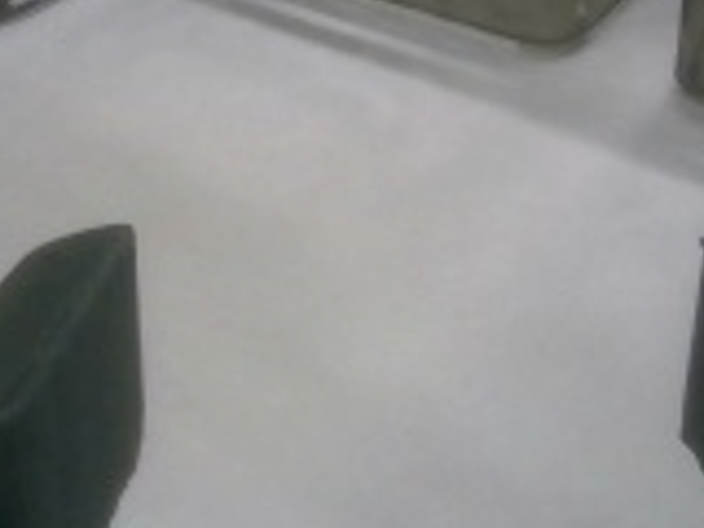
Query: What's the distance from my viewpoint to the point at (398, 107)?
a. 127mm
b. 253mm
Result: b.
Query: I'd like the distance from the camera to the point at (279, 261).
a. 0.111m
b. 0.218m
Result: b.
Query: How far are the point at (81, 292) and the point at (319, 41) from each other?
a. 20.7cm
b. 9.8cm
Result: a.
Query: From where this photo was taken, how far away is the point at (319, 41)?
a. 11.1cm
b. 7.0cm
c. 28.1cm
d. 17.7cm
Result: c.
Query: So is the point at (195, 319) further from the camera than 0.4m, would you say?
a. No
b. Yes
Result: a.
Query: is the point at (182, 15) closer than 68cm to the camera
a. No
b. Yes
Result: b.
